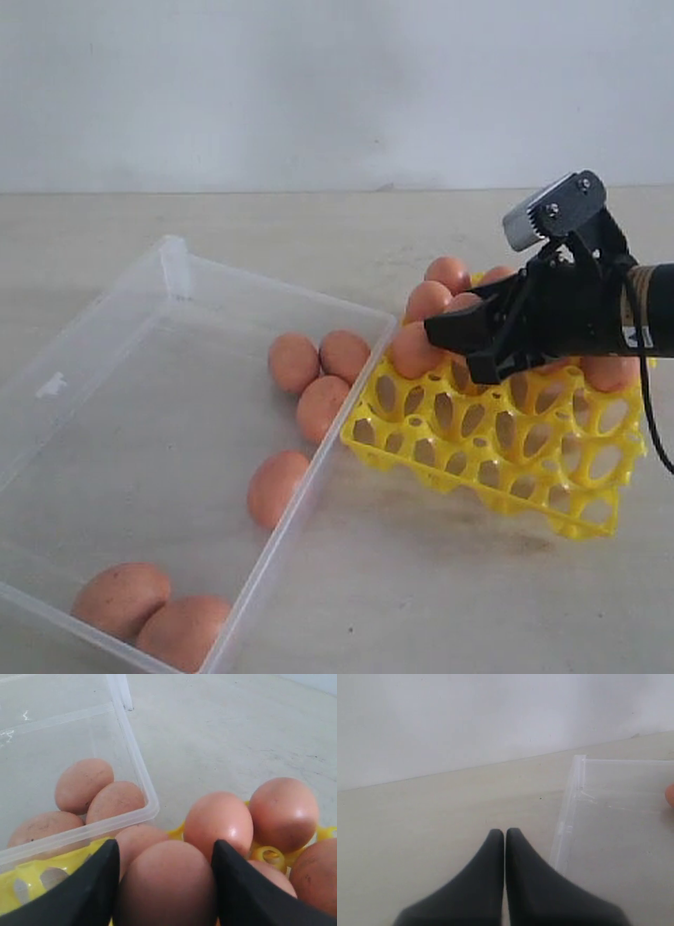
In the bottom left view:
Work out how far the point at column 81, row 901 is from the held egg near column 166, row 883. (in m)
0.029 meters
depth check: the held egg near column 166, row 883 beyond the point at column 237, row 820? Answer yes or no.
no
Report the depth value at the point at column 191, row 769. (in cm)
27.6 centimeters
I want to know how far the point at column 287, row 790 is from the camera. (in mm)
160 millimeters
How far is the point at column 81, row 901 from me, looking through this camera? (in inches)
2.8 inches
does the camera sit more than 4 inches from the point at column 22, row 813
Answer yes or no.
yes
